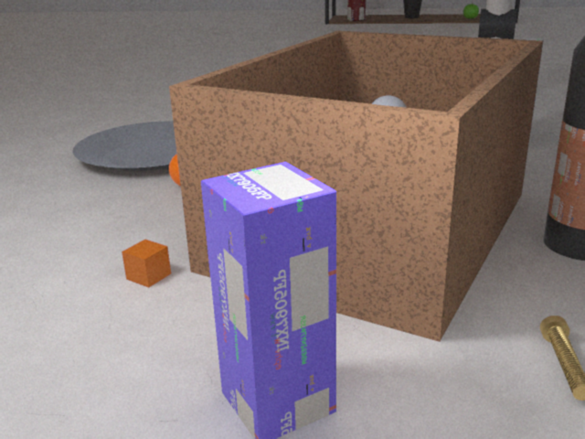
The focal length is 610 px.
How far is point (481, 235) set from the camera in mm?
675

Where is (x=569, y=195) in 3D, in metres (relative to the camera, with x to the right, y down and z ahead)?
(0.317, -0.028, 0.704)

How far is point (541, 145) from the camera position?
109.7cm

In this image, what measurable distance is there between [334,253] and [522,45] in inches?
20.64

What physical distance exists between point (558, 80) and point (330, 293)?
1327 millimetres

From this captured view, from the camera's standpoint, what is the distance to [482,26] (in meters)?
1.249

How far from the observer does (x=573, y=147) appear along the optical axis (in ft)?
2.244

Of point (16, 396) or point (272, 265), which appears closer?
point (272, 265)

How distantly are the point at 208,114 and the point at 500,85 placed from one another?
0.966 feet

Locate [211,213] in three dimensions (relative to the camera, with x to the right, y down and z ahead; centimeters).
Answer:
(-5.9, -0.4, 44.4)

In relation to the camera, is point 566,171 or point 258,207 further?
point 566,171

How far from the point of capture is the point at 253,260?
0.408m

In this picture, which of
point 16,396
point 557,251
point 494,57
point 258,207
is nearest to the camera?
point 258,207

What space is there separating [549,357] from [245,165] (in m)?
0.341

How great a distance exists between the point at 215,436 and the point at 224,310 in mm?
104

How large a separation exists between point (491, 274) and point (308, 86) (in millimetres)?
364

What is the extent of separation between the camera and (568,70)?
64.75 inches

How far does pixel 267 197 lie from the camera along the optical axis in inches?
16.35

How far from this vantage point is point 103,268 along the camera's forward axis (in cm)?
73.8

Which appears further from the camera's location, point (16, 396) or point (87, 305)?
point (87, 305)

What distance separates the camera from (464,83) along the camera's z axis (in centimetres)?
86.6

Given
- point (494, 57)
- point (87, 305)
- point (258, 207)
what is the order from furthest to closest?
point (494, 57), point (87, 305), point (258, 207)

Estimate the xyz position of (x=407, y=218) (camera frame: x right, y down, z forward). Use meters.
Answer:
(0.103, -0.001, 0.553)
